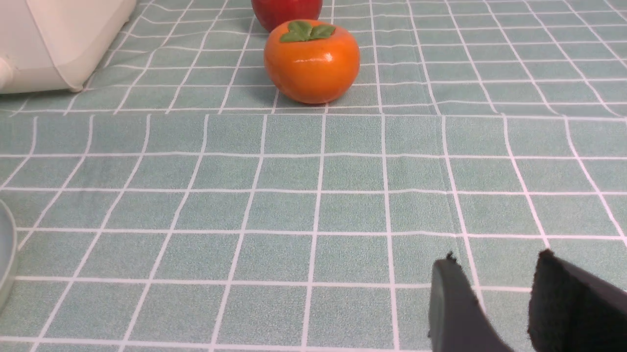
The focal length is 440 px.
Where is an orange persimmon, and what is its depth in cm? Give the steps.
Pixel: (312, 61)
Opposite edges: (264, 52), (358, 71)
Size in the image = √((358 − 264)² + (71 − 52)²) = 96 px
True size ≈ 8.3 cm
Distance from the camera = focal length × true size ÷ size in the image = 440 × 8.3 ÷ 96 = 38.0 cm
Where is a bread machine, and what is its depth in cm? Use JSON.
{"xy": [58, 39], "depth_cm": 38.4}
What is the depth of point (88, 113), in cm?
41.0
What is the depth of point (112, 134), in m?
0.385
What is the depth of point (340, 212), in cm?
31.1
